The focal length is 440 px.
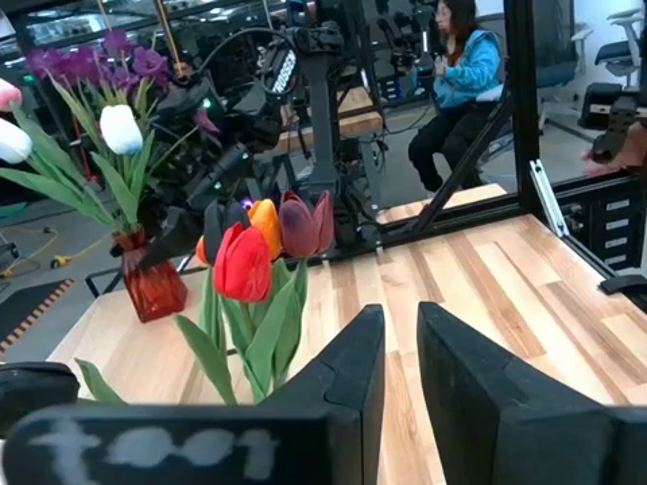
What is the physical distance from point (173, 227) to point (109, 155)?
0.09 m

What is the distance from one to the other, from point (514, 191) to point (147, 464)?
36.75 inches

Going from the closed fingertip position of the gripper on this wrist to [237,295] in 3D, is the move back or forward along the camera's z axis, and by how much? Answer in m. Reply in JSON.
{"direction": "forward", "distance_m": 0.144}

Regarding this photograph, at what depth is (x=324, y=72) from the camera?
0.71 metres

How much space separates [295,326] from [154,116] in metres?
0.32

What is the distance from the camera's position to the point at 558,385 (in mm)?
62

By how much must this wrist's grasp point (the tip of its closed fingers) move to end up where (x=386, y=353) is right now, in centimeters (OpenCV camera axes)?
(6.7, 13.3, 48.6)

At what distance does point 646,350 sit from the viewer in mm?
471

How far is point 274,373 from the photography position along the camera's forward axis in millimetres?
307

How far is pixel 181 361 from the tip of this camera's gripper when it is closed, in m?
0.40

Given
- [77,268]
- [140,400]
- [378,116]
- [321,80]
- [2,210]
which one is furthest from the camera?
[2,210]

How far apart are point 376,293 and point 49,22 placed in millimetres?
4983

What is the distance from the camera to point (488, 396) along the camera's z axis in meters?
0.06

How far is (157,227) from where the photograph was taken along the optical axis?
53.9 cm

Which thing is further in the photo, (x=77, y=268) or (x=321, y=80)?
(x=77, y=268)

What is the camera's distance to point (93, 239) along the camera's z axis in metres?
3.85

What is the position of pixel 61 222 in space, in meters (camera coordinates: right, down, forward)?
(-2.578, -0.191, 4.549)

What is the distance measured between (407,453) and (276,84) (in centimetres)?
51.4

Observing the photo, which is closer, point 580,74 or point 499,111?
point 499,111

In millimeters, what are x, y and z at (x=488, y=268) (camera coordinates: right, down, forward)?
(275, 44, 702)

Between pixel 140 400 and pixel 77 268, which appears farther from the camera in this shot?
pixel 77 268

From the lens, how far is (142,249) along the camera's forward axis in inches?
20.47

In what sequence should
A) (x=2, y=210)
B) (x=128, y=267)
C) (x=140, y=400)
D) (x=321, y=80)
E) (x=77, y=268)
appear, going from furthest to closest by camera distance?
(x=2, y=210)
(x=77, y=268)
(x=321, y=80)
(x=128, y=267)
(x=140, y=400)

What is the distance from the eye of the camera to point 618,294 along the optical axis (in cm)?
56.5

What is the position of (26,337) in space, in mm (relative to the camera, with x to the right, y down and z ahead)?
(-1691, 546, 2639)

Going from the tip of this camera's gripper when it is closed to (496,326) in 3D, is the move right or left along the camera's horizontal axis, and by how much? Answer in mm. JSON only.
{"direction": "right", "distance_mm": 218}

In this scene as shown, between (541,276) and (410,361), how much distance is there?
25.7cm
